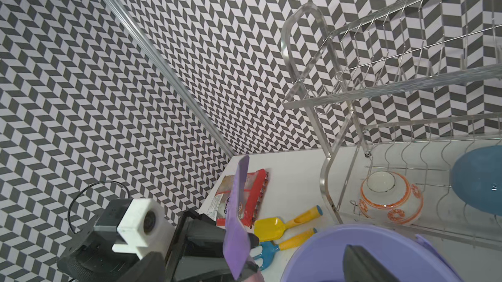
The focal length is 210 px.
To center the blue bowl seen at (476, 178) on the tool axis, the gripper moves 14 in right and 4 in down.
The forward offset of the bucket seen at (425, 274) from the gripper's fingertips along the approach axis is 3 in.
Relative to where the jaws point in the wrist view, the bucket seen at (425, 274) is 6 in down.
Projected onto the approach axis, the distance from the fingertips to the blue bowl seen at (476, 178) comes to 8 in.
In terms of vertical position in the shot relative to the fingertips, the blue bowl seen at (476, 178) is further up.
